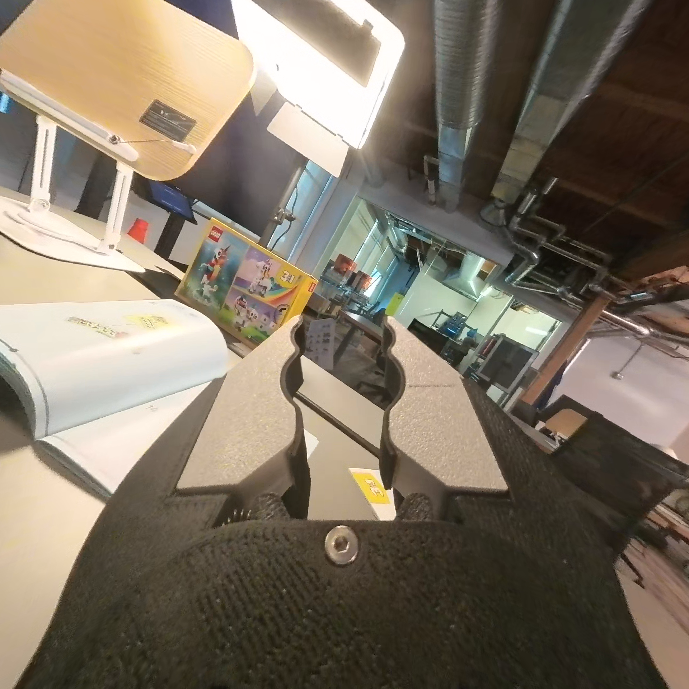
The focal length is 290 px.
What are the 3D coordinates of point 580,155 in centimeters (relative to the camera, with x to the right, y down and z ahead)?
(255.5, -204.3, 312.5)

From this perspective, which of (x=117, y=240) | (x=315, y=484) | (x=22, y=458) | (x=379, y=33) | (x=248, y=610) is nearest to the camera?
(x=248, y=610)

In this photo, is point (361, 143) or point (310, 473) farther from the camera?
point (361, 143)

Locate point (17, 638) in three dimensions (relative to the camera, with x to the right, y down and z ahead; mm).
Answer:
(-110, 99, 97)

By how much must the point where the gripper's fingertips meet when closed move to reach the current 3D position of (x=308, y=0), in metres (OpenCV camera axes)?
(-0.045, -0.426, 0.217)

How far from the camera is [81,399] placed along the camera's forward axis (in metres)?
0.177

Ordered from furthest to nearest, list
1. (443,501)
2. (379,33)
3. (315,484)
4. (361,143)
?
1. (361,143)
2. (379,33)
3. (315,484)
4. (443,501)

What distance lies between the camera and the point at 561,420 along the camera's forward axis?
6.863ft

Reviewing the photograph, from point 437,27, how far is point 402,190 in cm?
294.8

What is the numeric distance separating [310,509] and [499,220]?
495.8 centimetres

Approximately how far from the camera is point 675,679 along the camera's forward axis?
0.876 ft

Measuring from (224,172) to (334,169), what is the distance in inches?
54.85

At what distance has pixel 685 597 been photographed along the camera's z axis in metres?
2.796

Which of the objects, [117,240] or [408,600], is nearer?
[408,600]

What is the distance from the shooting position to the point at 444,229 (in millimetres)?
4743

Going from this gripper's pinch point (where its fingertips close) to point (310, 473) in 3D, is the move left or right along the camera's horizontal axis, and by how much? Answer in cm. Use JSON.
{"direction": "left", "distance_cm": 2.9}

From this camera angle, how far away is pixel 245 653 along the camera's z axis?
3.9 cm

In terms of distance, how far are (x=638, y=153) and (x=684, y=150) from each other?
12.50 inches

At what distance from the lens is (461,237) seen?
4665 mm

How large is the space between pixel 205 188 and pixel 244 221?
36.8 cm

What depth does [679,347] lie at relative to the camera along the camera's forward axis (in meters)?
4.738

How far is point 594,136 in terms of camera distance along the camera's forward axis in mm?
2861

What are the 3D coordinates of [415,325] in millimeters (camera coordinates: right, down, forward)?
(796, -211, 3245)

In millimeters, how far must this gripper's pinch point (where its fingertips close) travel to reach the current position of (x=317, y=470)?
171

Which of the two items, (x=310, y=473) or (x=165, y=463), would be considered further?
(x=310, y=473)

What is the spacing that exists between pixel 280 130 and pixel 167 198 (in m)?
1.119

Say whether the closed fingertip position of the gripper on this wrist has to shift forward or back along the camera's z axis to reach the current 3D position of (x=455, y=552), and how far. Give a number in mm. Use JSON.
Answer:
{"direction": "back", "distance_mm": 104}
